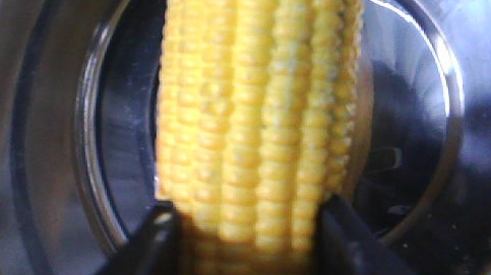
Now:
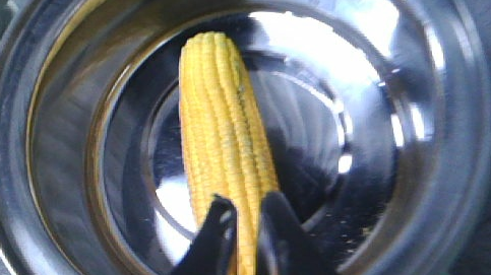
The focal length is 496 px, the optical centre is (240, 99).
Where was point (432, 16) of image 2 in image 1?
out of view
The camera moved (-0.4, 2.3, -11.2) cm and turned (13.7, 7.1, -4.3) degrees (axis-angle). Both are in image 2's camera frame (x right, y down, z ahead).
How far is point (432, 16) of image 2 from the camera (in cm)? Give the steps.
Same point in image 1: out of view, so can't triangulate
Depth ≈ 23.4 cm
